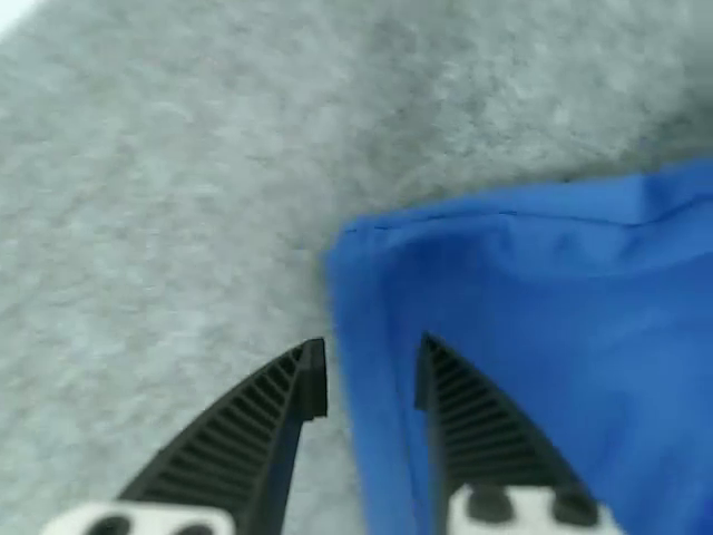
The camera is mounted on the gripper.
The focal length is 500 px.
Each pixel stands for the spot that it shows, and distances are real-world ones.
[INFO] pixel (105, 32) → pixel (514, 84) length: 16.7 centimetres
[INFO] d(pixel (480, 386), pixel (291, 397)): 4.1 centimetres
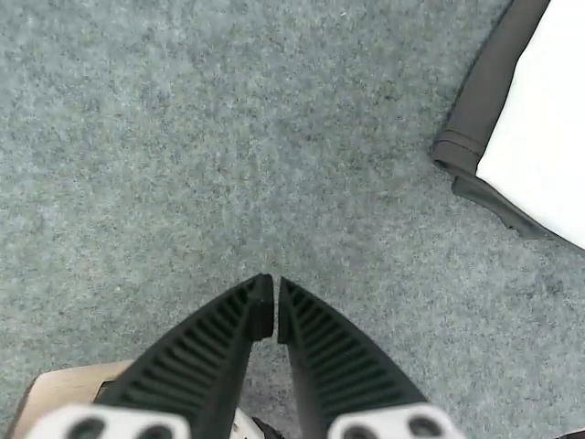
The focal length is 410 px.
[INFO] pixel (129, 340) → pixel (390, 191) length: 17.9 centimetres
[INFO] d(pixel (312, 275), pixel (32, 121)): 17.8 centimetres
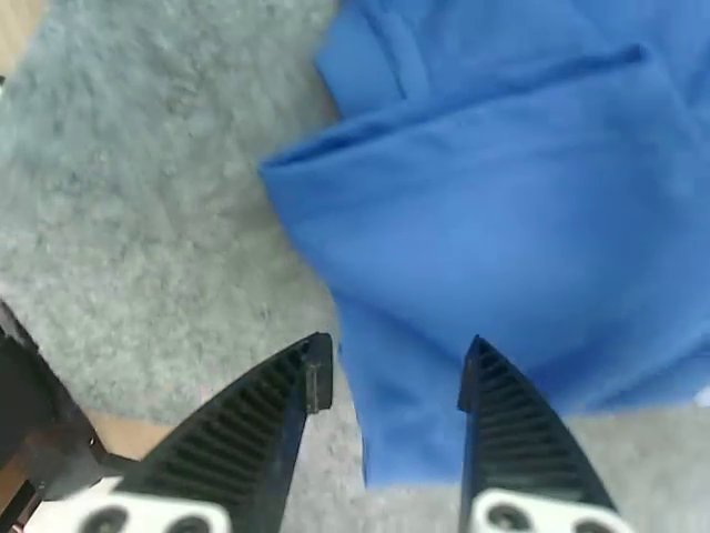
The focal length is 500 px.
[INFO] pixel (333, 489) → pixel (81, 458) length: 11.0 centimetres
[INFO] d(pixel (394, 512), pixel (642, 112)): 18.6 centimetres
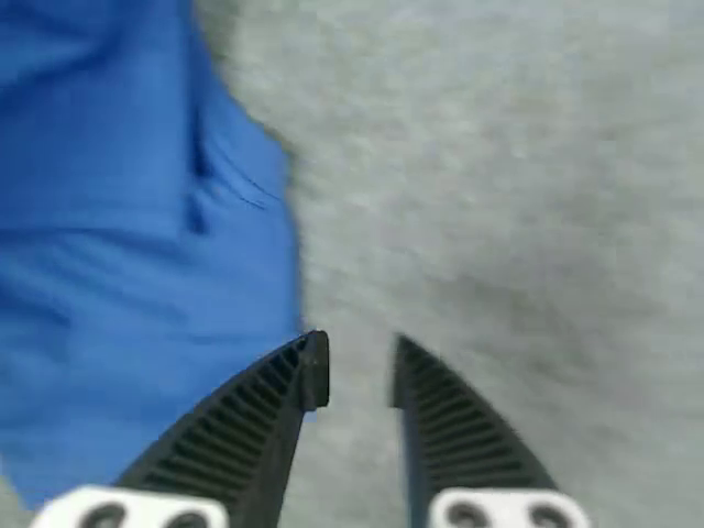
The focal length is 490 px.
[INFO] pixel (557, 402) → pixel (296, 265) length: 15.1 centimetres
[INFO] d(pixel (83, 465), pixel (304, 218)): 15.0 centimetres
